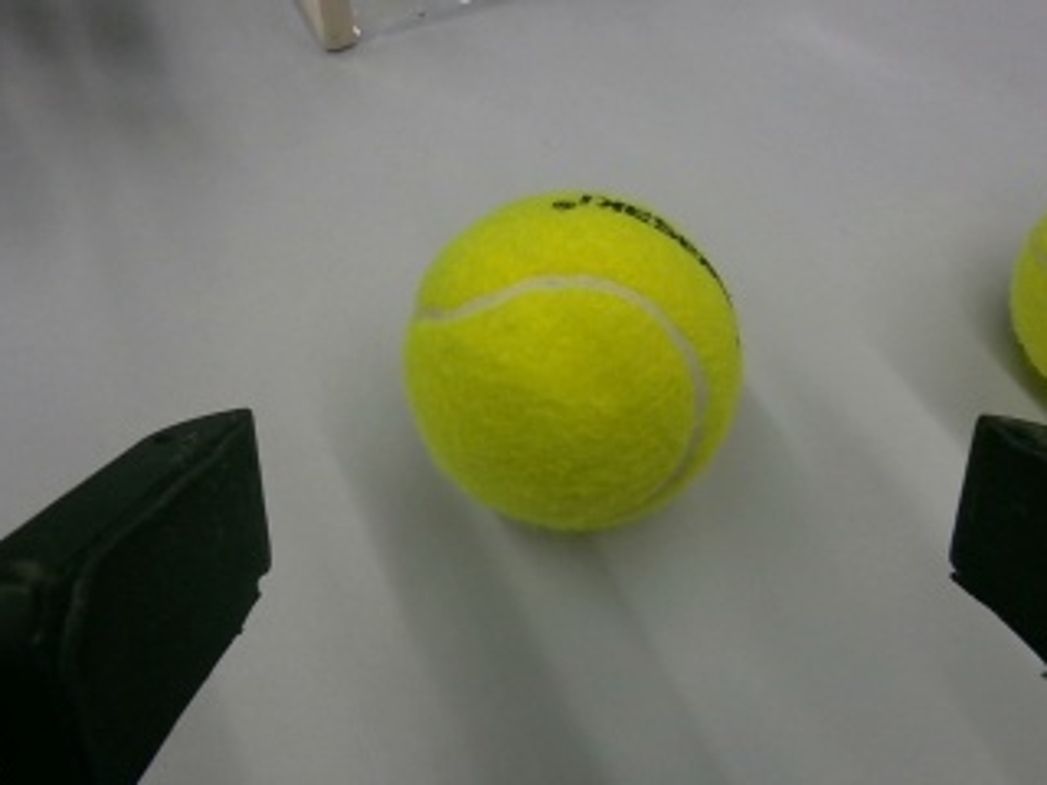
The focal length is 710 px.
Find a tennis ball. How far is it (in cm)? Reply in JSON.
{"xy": [577, 351], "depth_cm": 11.2}
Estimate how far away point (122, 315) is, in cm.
18.4
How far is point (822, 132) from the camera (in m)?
0.221
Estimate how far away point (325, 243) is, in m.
0.197
